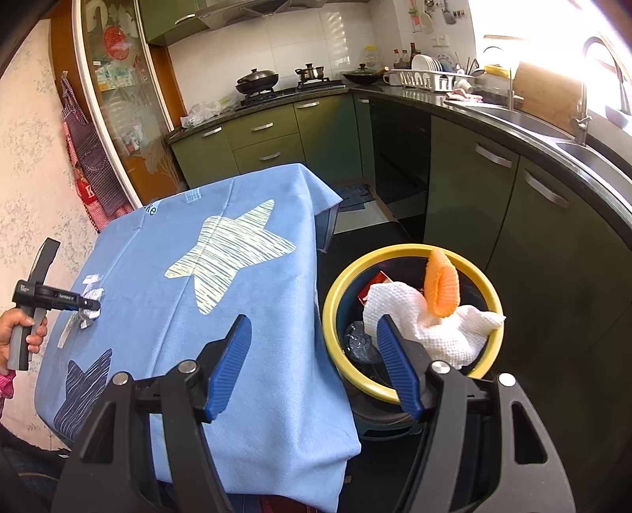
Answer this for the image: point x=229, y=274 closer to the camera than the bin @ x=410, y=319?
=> no
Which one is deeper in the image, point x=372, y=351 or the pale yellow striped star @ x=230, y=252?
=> the pale yellow striped star @ x=230, y=252
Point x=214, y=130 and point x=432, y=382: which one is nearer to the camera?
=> point x=432, y=382
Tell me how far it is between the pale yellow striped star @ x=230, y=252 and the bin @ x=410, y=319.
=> 0.258 metres
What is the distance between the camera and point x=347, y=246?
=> 1.353 metres
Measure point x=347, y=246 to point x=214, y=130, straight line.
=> 1.133 metres
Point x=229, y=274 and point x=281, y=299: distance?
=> 0.092 metres
